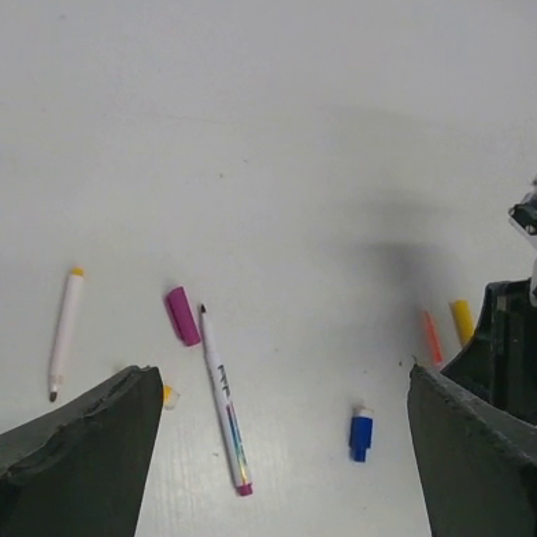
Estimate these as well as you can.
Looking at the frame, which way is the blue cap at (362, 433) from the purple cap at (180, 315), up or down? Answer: down
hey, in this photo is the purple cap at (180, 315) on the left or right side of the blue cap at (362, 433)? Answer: left
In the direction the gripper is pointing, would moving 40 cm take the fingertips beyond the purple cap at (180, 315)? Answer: yes
